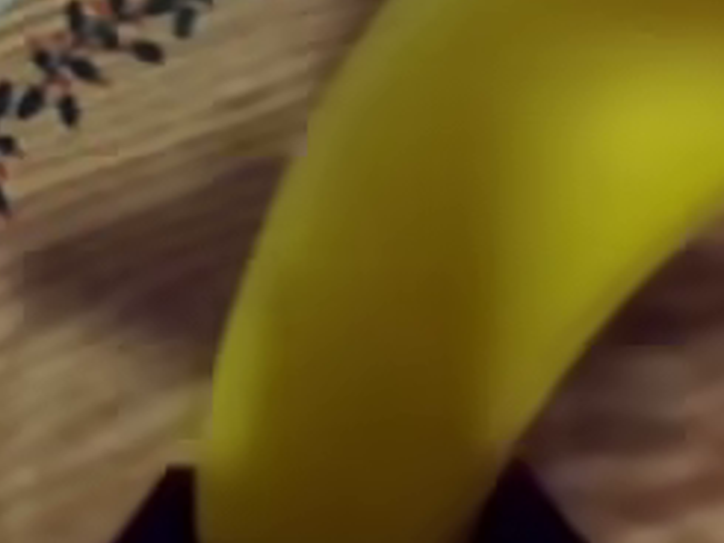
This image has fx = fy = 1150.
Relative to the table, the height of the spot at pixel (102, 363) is 0 millimeters.
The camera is 250 millimeters above the table.
